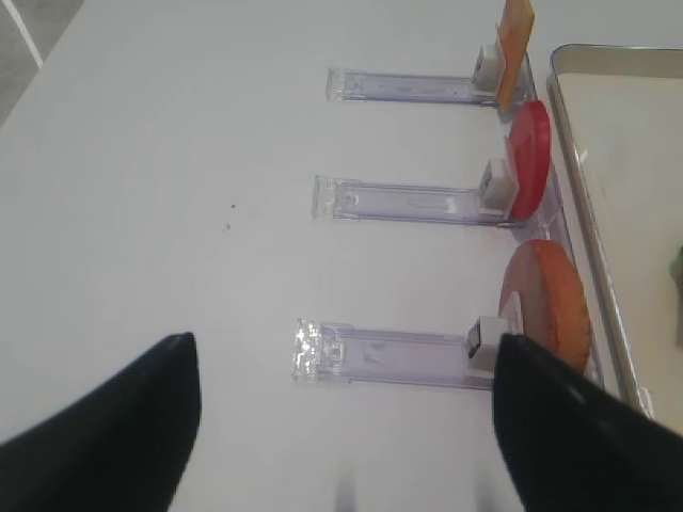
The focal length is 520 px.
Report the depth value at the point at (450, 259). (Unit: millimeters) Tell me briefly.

The point at (450, 259) sits 350 mm from the camera.

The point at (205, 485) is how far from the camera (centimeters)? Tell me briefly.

The range from the camera to the point at (205, 485) is 27.0 cm.

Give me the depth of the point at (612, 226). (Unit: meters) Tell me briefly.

In this image, the depth of the point at (612, 226) is roughly 0.361 m.

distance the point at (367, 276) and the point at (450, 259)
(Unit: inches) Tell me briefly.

The distance of the point at (367, 276) from the point at (450, 259) is about 2.3 in.

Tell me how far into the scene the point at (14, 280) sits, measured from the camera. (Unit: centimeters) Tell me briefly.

The distance between the lens and the point at (14, 280) is 34.0 cm.

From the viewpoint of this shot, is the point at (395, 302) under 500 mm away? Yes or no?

Yes

